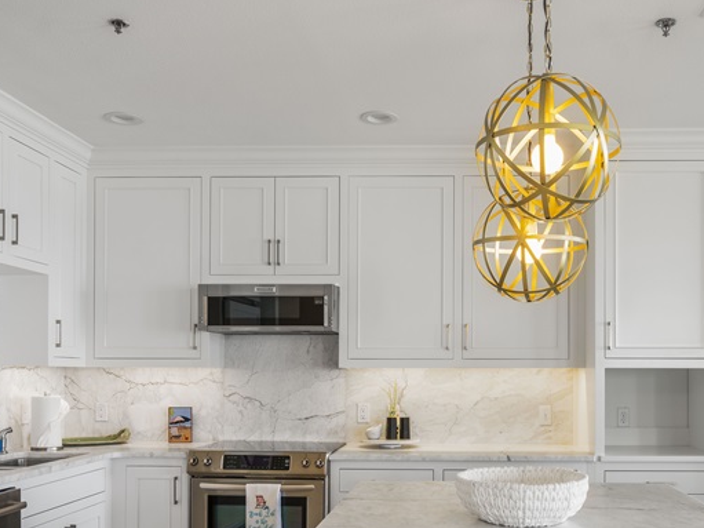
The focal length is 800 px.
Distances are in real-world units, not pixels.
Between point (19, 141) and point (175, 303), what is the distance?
1.13m

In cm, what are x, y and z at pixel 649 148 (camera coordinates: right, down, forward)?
(158, -61, 419)

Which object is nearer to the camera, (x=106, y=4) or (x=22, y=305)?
(x=106, y=4)

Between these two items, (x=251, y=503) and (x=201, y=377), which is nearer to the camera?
(x=251, y=503)

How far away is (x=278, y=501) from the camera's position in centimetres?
418

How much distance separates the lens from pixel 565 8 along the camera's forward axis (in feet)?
9.12

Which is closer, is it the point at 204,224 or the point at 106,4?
the point at 106,4

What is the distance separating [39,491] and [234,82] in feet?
6.57

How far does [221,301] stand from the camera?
462cm

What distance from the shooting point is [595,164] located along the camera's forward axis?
1931 mm

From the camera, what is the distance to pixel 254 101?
3917mm

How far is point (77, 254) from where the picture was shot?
4752 mm

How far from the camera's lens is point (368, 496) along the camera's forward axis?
2685 millimetres

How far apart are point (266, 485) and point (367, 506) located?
1.79 m

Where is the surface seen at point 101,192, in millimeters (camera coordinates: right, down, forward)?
(-1401, -380, 4893)

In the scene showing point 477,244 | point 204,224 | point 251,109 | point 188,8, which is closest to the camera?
point 477,244

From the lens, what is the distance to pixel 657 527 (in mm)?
2126

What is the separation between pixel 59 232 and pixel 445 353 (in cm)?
215

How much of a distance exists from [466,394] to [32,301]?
2.43 meters

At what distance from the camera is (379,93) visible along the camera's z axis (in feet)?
12.2

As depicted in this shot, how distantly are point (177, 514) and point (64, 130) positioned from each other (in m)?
2.10

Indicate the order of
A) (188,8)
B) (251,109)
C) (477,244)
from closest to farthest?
(477,244)
(188,8)
(251,109)

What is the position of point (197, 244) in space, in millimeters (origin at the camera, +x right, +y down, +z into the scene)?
(-852, -87, 4754)
